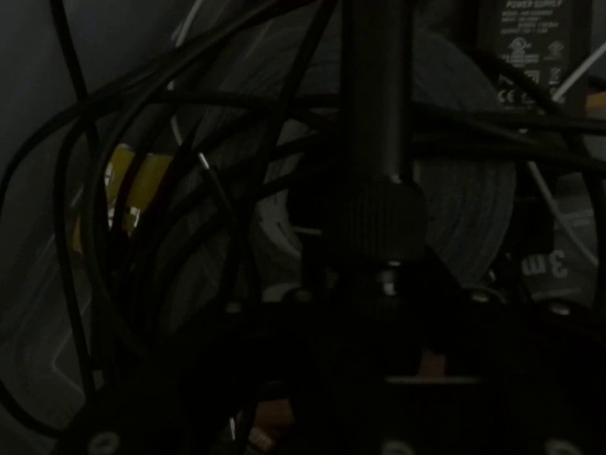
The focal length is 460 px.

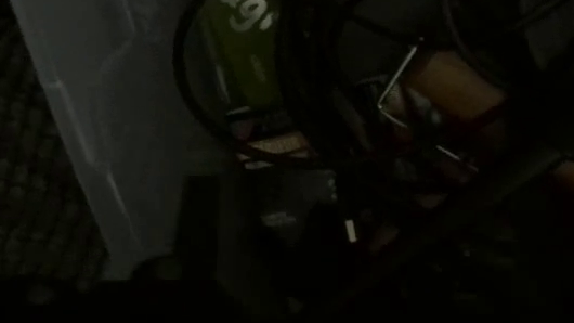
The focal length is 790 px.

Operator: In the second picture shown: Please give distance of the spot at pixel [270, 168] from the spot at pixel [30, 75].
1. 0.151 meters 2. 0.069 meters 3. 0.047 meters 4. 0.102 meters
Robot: 1
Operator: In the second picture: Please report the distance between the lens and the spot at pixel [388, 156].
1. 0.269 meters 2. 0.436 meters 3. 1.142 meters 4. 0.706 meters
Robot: 2
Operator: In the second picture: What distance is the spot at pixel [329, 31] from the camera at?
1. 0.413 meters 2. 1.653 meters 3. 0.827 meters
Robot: 1
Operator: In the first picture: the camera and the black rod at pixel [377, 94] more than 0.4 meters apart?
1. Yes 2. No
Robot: 2
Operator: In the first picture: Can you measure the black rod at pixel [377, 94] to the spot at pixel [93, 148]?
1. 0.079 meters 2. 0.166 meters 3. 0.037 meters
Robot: 2
